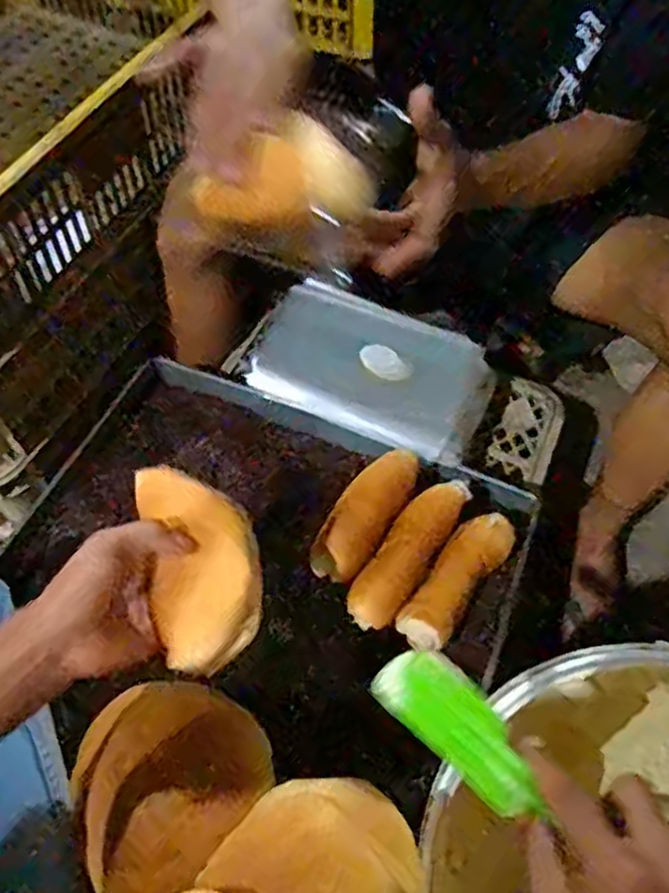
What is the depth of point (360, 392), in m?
0.752
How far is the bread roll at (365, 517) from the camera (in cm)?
69.9
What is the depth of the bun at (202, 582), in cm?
53.1
